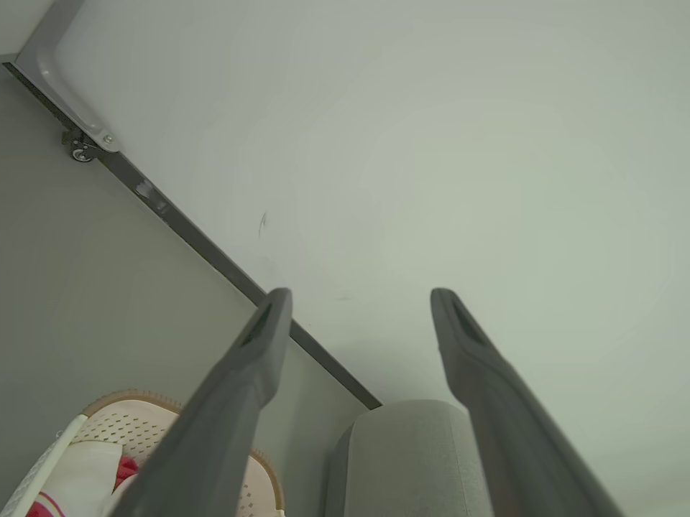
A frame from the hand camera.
Q: In the actual world, point 218,276 is how far from point 357,234? I need it in millimeters. Answer in JSON.
A: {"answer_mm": 341}
Q: Of the two, point 218,276 and point 654,161, which is closest to the camera? Answer in JSON.
A: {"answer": "point 654,161"}
Q: Find the distance between point 357,234 and the camera. I need it in millimeters. Answer in JSON.
A: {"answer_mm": 776}
Q: How far into the scene is point 149,183, counting from the camera? I need it in millimeters. Answer in JSON.
A: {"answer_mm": 750}
Q: Say how far point 149,183 is from point 654,161. I need it in millimeters. Answer in JSON.
A: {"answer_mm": 1005}
Q: How far is point 365,332 from where the picture was taken? I need it in millimeters. Answer in JSON.
A: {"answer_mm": 930}
Q: Given 900 mm, is point 362,186 nearer the camera than that? Answer in JSON.
A: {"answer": true}
Q: Give me the range from the camera to point 139,347. I need it in millimeters. Answer in JSON.
A: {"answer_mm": 613}
